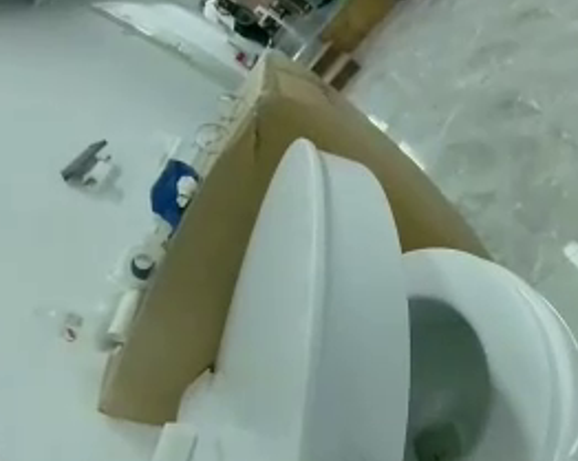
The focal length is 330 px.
Tell me how far into the scene the spot at pixel column 398, row 129 sits, measured from the camera. (Unit: centimetres) Just the number.
Answer: 144
Let me check the distance from the spot at pixel column 84, row 197 to the spot at pixel column 475, row 43. (Unit: centimetres) Just the number.
Answer: 170
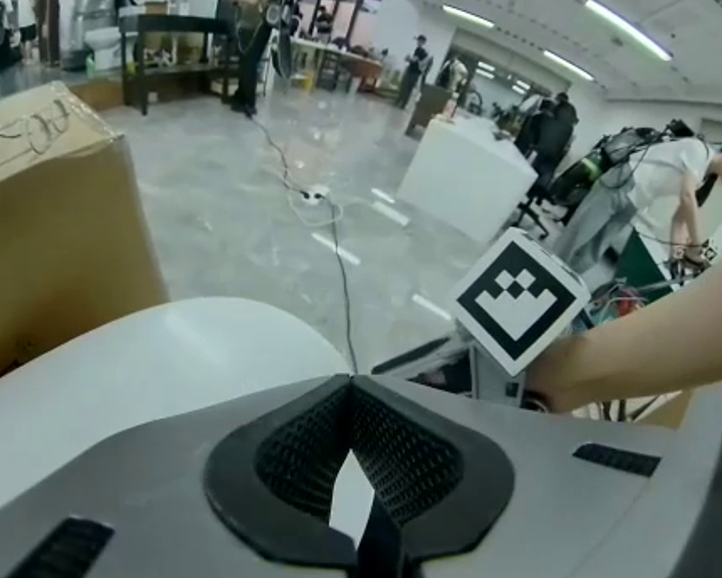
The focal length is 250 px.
Tell me how far into the scene the spot at pixel column 314, row 400 sits, measured from the camera. (Unit: centimetres) Just the number.
Answer: 9
Let me check the distance from the spot at pixel column 262, row 190 to the spot at pixel column 373, row 128. (Unit: centimetres) Just the number.
Answer: 205
